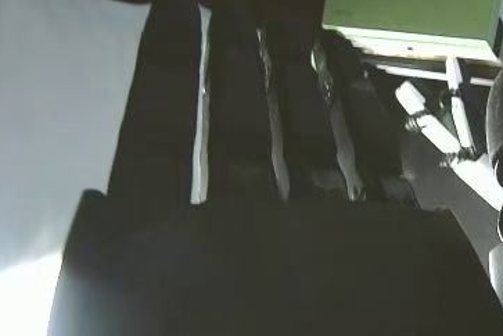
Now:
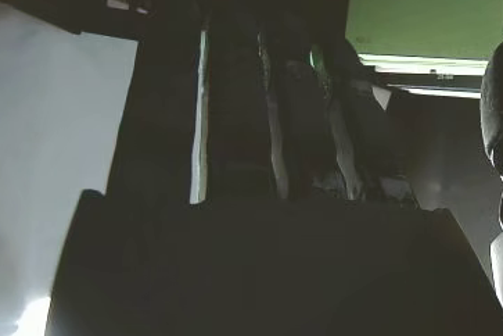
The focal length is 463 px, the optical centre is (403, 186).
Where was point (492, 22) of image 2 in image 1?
[479, 1]
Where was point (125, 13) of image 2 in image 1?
out of view
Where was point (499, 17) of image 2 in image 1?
out of view
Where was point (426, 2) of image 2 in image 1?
out of view
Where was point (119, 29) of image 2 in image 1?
out of view
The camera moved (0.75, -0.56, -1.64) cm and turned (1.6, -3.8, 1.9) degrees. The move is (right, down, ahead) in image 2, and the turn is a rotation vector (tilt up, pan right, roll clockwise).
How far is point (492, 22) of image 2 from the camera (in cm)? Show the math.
Same point in image 1: (479, 1)
Lens distortion: small
Corrected for the turn = (479, 1) rotated by (-1.6, 3.8, -1.9) degrees = (504, 11)
Shift in x = 504 - 492 = 12 px
Pixels from centre = 504 - 403 = 101 px
Depth = (focal length × move right - pixels from centre × move ahead) / shift = (463 × 0.75 - 101 × (-1.64)) / 12 = (347.25 - (-165.64)) / 12 = 512.89 / 12 = 42.7 cm
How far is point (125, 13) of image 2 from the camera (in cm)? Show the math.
Same point in image 1: out of view, so can't triangulate
Estimated depth ≈ 37.2 cm
